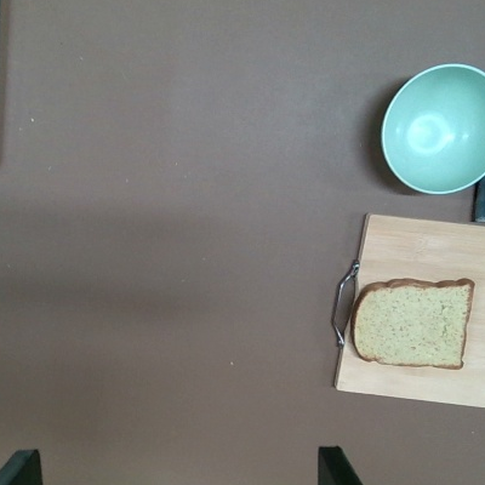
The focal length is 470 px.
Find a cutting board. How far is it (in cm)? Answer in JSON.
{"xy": [399, 246], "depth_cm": 57.8}
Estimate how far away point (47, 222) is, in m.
0.601
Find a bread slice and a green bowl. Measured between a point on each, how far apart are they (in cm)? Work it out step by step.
Bread slice: at (410, 321), depth ≈ 58.5 cm
Green bowl: at (445, 125), depth ≈ 53.6 cm
Offset in the image plane ≈ 23.1 cm
Depth offset = 58.5 - 53.6 = 4.9 cm
Straight-line distance = √(offset in the image plane² + depth offset²) = √(23.1² + 4.9²) = 23.6 cm
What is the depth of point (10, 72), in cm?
55.7
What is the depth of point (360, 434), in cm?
65.2
